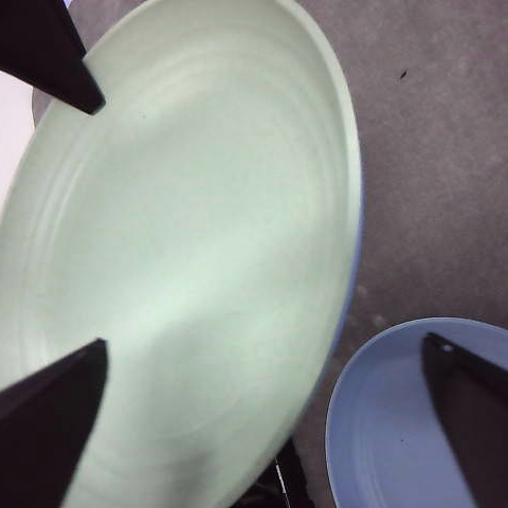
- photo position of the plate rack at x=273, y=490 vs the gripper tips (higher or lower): lower
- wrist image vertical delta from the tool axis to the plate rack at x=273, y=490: down: 0.252 m
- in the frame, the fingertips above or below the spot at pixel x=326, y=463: above
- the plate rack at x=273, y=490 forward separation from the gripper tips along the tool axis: 0.192 m
